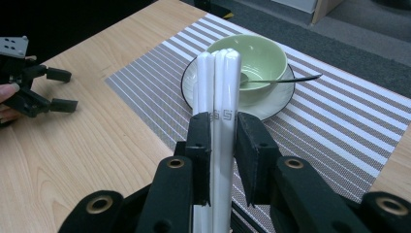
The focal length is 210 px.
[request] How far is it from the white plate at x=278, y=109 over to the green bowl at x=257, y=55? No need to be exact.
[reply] Around 102 millimetres
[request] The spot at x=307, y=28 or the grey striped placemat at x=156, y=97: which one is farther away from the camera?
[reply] The spot at x=307, y=28
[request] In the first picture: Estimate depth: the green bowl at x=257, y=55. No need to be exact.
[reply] Around 343 millimetres
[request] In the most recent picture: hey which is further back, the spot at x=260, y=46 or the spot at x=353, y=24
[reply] The spot at x=353, y=24
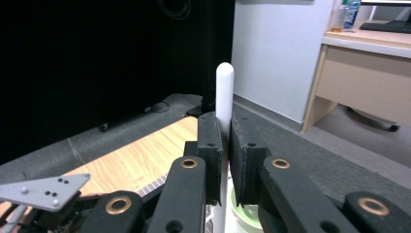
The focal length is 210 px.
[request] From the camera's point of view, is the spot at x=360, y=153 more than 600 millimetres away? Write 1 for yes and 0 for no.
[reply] 1
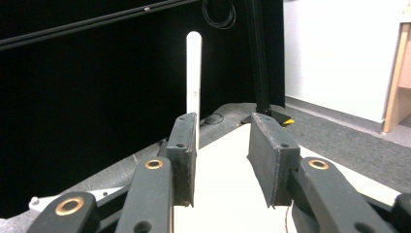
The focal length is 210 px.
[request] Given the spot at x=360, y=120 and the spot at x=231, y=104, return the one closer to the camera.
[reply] The spot at x=360, y=120
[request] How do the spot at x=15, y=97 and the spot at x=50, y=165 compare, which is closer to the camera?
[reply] The spot at x=15, y=97
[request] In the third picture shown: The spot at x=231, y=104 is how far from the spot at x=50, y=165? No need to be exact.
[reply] Around 1486 millimetres
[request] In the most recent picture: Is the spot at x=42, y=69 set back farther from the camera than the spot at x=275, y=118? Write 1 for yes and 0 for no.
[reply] 0
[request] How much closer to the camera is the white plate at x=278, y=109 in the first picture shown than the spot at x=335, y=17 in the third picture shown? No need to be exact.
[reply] 985 millimetres
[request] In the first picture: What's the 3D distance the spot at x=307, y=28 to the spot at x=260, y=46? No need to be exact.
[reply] Around 1275 millimetres
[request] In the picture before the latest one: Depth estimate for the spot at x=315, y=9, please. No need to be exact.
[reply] Around 1227 millimetres
